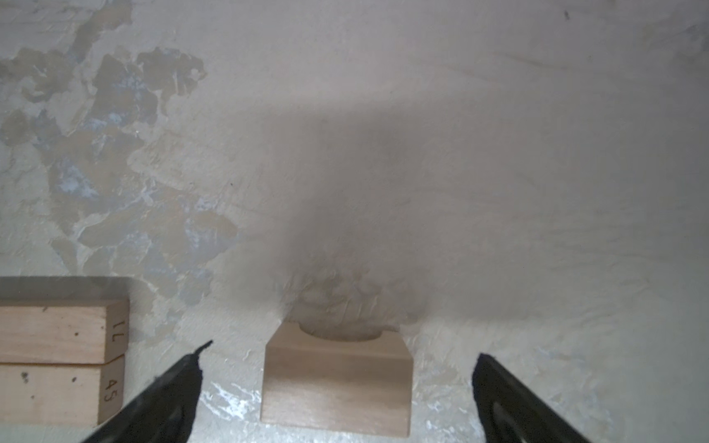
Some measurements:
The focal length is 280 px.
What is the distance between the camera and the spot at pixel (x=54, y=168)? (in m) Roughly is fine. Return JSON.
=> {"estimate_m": 0.14}
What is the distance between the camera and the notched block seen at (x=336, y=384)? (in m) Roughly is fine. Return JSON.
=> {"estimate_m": 0.12}
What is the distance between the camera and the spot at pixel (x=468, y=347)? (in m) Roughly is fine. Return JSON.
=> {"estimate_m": 0.14}
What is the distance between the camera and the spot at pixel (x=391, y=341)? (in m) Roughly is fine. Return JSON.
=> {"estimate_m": 0.14}
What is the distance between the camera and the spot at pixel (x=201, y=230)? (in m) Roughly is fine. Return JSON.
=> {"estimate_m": 0.14}
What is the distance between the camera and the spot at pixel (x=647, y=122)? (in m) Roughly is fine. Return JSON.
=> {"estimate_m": 0.15}
